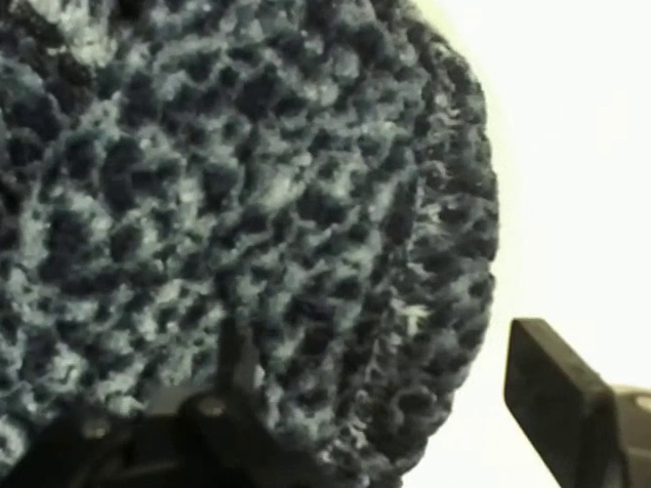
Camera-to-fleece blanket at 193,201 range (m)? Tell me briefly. 0.172 meters or so.
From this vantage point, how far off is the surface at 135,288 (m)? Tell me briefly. Its depth is about 0.174 meters.
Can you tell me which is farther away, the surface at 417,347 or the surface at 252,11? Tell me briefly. The surface at 417,347 is the more distant one.
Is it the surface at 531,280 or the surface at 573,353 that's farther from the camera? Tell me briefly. That's the surface at 531,280.
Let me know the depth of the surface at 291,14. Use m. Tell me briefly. About 0.174 meters from the camera.
